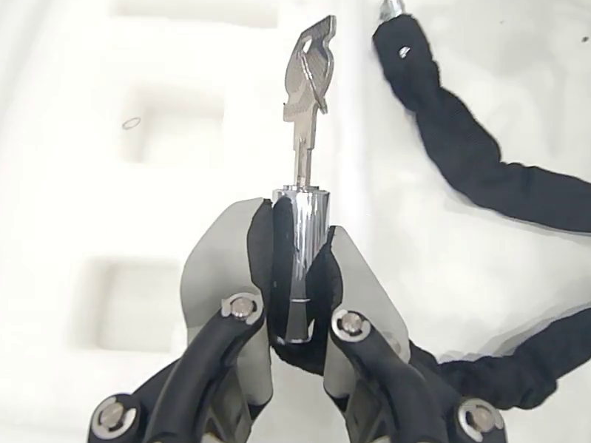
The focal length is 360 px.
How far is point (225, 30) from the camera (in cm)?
20.5
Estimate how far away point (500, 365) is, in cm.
16.5
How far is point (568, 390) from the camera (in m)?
0.183
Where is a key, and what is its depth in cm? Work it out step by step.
Pixel: (310, 66)
Opposite edges: (288, 98), (325, 103)
Span in pixels = √((325 − 288)² + (103 − 98)²) = 37 px
Actual span ≈ 1.3 cm
Depth = focal length × actual span / span in pixels = 360 × 1.3 / 37 = 12.6 cm
